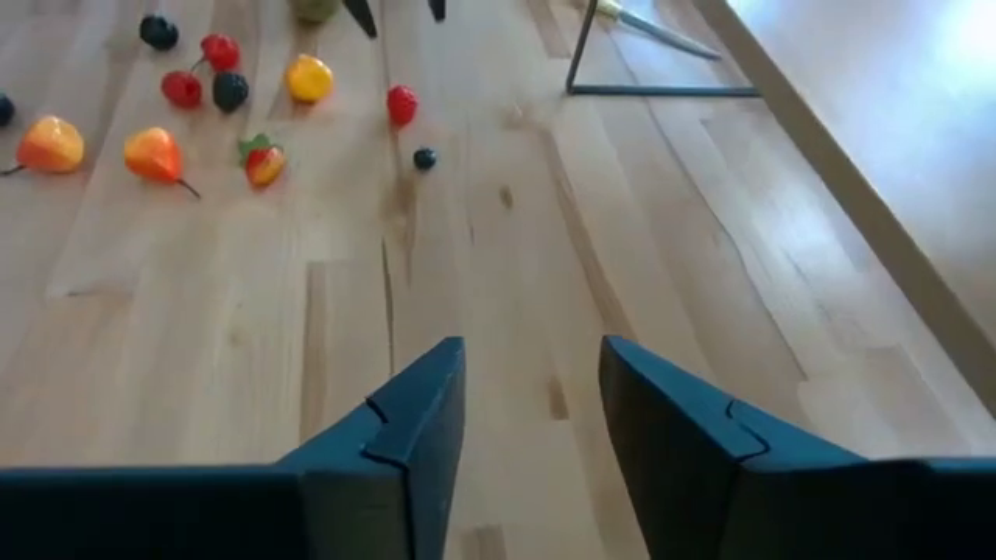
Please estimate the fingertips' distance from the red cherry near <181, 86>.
~14 in
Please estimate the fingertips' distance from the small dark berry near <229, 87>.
~14 in
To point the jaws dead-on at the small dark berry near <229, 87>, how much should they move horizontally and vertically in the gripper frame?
left: 8 in, up: 2 in
